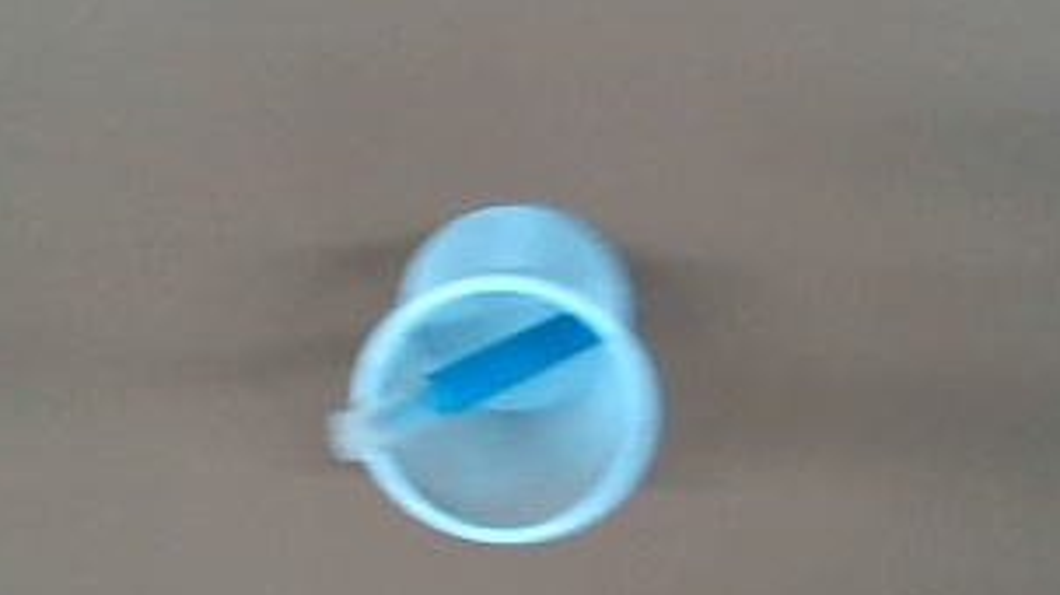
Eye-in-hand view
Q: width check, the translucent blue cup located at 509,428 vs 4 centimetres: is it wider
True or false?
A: True.
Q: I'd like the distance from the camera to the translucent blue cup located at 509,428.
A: The depth is 50.6 centimetres.
